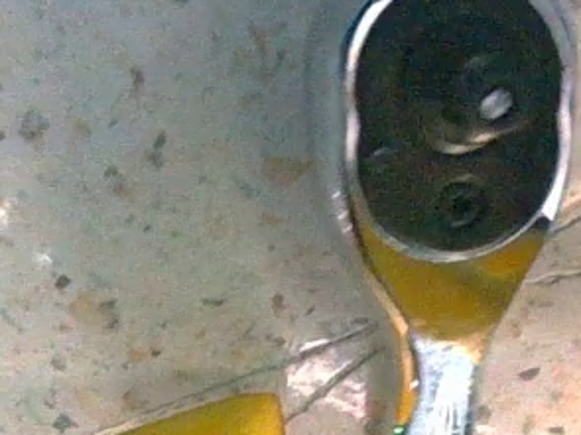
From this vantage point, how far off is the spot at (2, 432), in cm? 10.7 cm.
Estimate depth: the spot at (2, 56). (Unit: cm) 8.7 cm.
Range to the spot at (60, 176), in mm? 93 mm.
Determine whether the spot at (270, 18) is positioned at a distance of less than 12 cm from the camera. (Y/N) Y.
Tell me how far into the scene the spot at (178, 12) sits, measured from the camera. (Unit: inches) 3.3 in.
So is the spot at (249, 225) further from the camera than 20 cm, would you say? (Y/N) N.
